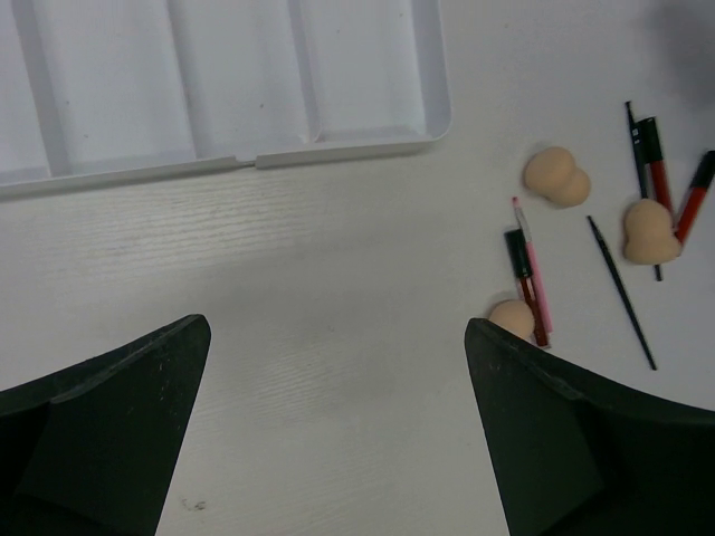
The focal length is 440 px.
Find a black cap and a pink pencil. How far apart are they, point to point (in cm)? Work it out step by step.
Black cap: pixel (515, 237), depth ≈ 34.7 cm
Pink pencil: pixel (515, 200), depth ≈ 35.3 cm
Gap across the image ≈ 3.0 cm
Depth gap = 35.3 - 34.7 = 0.6 cm
Total distance = √(gap across the image² + depth gap²) = √(3.0² + 0.6²) = 3.1 cm
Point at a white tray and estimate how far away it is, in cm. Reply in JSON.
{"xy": [127, 89], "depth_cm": 27.5}
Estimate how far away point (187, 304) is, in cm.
29.6
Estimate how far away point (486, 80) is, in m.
0.34
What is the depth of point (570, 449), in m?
0.08
